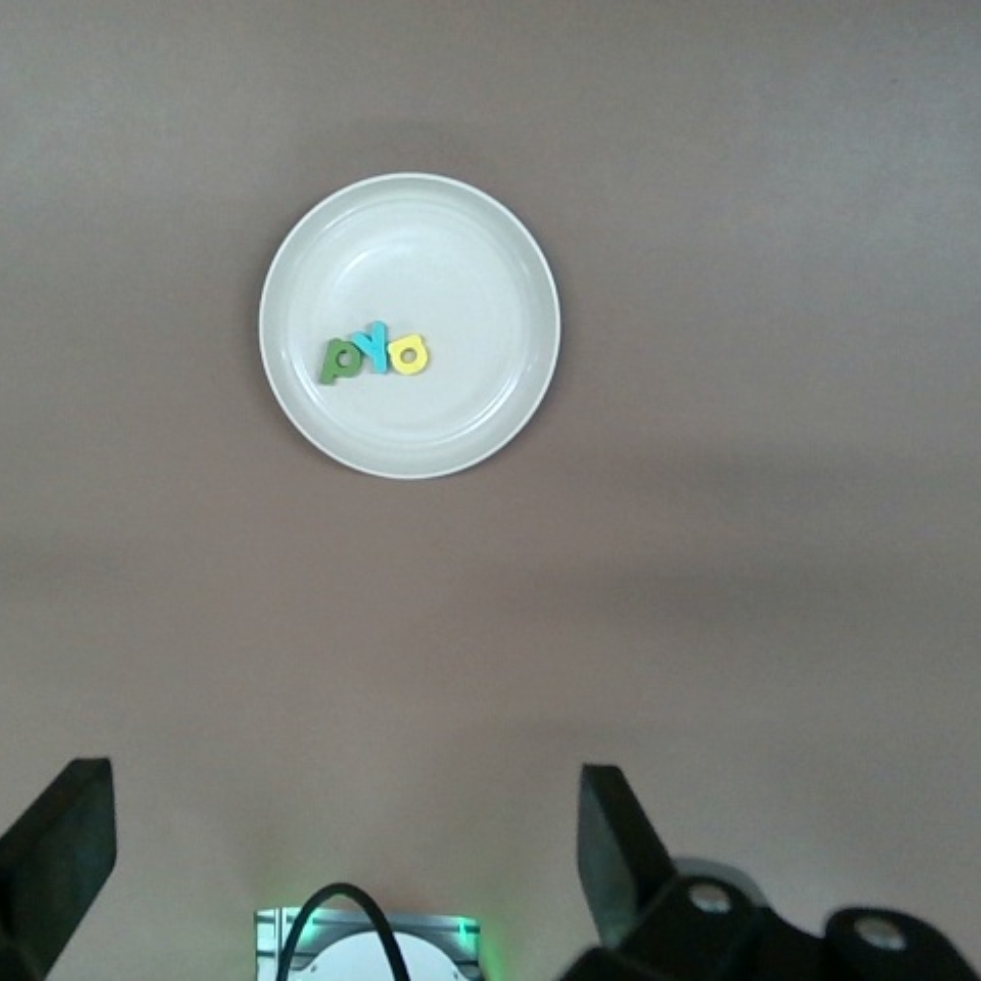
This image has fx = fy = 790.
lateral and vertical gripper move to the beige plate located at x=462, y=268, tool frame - right: 52 mm / up: 166 mm
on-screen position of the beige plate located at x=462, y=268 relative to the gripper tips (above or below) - above
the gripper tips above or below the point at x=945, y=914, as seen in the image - above
